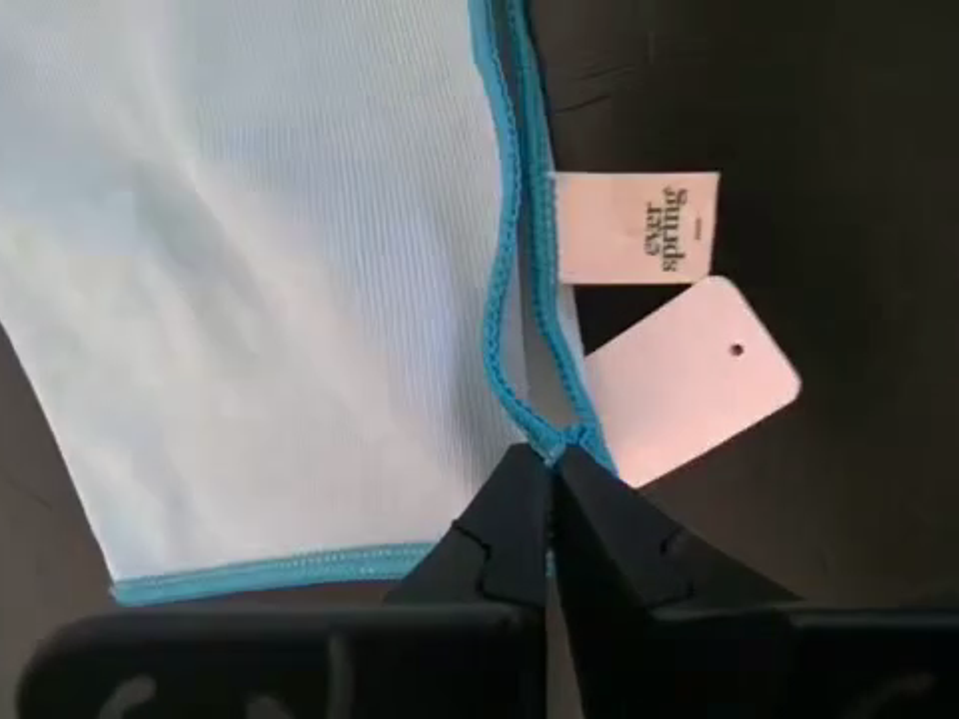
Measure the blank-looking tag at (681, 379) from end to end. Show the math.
True span ≈ 4.3 cm
Edges: (603, 426), (766, 329)
Span in the image = sqrt((766 - 603)^2 + (426 - 329)^2) = 190 px
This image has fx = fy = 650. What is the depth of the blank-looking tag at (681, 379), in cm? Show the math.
Depth = focal length * true span / span in the image = 650 * 4.3 / 190 = 14.7 cm
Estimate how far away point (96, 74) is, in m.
0.162
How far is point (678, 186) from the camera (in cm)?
14.2
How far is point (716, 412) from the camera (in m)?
0.152
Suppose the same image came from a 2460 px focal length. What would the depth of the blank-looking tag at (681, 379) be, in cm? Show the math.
Depth = focal length * true span / span in the image = 2460 * 4.3 / 190 = 55.7 cm
